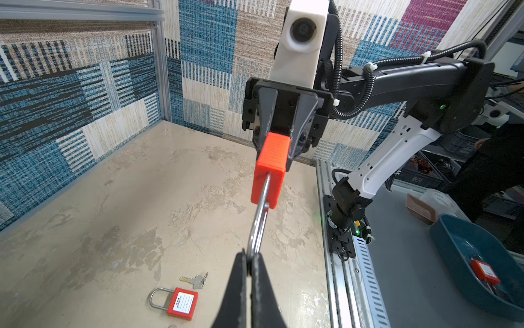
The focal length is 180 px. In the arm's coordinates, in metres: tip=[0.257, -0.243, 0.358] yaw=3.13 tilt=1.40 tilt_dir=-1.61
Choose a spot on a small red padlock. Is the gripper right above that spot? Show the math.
Small red padlock: pixel (182, 303)
Going straight down, the gripper lands: below the picture
Gap right in the picture ~ -0.082 m
Gap up in the picture ~ 0.081 m
Picture right, in the arm's axes = (cos(yaw), sin(yaw)) = (cos(3.13), sin(3.13)) = (-1.000, 0.012)
Picture up, in the arm's axes = (-sin(yaw), cos(yaw)) = (-0.012, -1.000)
Move = gap right * picture right + gap up * picture up = -0.082 * (-1.000, 0.012) + 0.081 * (-0.012, -1.000) = (0.081, -0.082) m
New position = tip + move = (0.257, -0.243) + (0.081, -0.082) = (0.338, -0.325) m
Distance to move = sqrt(0.081**2 + (-0.082)**2) = 0.115 m
Lined up (within 0.02 m)? 0.115 >= 0.02, so no
